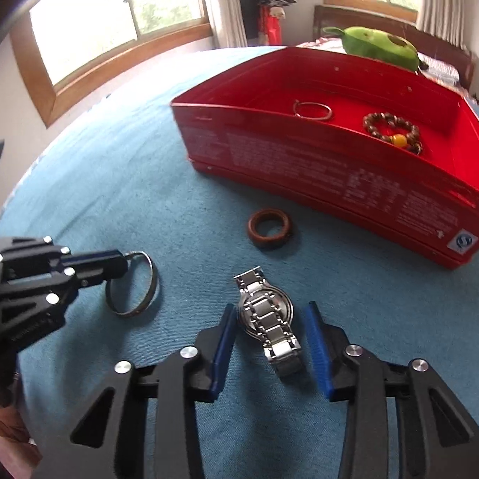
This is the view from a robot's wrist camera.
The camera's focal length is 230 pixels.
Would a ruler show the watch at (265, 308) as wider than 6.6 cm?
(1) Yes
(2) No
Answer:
2
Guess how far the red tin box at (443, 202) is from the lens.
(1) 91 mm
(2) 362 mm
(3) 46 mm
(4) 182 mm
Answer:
1
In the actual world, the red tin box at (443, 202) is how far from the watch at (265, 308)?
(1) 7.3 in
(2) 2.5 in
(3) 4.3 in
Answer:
3
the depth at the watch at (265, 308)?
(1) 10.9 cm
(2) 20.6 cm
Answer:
1
